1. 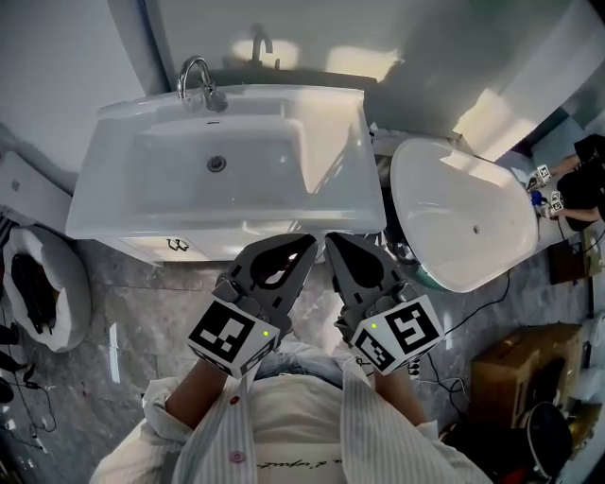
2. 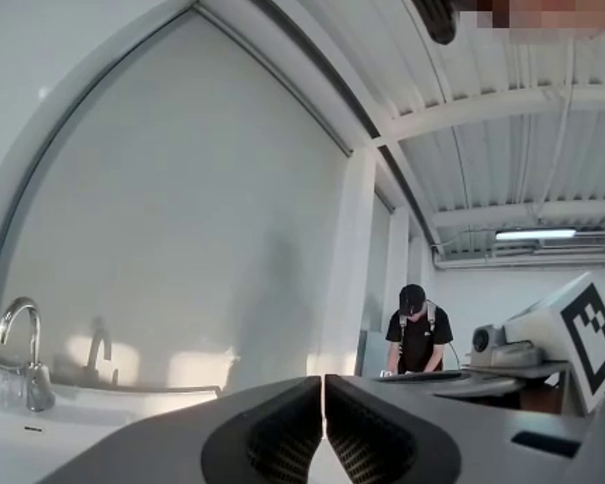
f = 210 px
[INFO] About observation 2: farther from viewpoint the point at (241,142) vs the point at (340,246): point at (340,246)
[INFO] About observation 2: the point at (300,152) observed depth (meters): 1.28
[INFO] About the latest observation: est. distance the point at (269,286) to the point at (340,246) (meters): 0.63
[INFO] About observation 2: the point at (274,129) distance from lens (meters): 1.13
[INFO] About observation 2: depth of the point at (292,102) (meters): 1.29
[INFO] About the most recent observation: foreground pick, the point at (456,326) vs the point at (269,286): point at (269,286)
